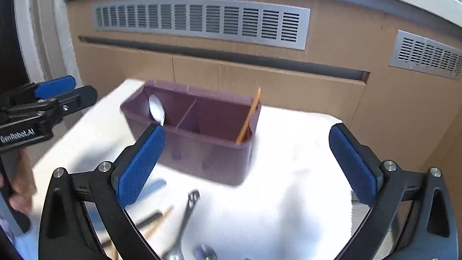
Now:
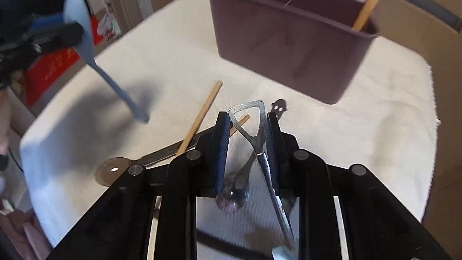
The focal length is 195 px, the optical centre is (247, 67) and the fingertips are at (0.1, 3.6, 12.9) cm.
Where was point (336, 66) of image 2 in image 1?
[232, 164]
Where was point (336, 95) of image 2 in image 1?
[239, 180]
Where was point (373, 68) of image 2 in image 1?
[278, 143]
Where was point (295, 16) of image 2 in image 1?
[185, 137]
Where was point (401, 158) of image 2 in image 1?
[303, 221]
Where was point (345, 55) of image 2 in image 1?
[235, 157]
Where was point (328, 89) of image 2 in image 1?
[231, 177]
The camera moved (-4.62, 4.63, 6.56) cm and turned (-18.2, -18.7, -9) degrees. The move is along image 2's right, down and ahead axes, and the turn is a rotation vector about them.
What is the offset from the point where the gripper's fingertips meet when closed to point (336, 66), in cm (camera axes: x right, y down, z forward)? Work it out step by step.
Same point in image 1: (232, 164)
Lens distortion: too large to triangulate
Estimated depth ≈ 16.7 cm
Right of the camera ≈ 8.3 cm
Down from the camera ≈ -0.1 cm
Offset = (right, down, depth) − fingertips = (8.3, -0.1, 16.7) − (0.1, 3.6, 12.9) = (8.2, -3.7, 3.8) cm
Between the fingers? no
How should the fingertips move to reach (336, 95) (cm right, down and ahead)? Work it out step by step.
Same point in image 1: (239, 180)
Lens distortion: too large to triangulate
Estimated depth ≈ 19.4 cm
Right of the camera ≈ 9.8 cm
Down from the camera ≈ 3.1 cm
Offset = (right, down, depth) − fingertips = (9.8, 3.1, 19.4) − (0.1, 3.6, 12.9) = (9.7, -0.5, 6.5) cm
Between the fingers? no
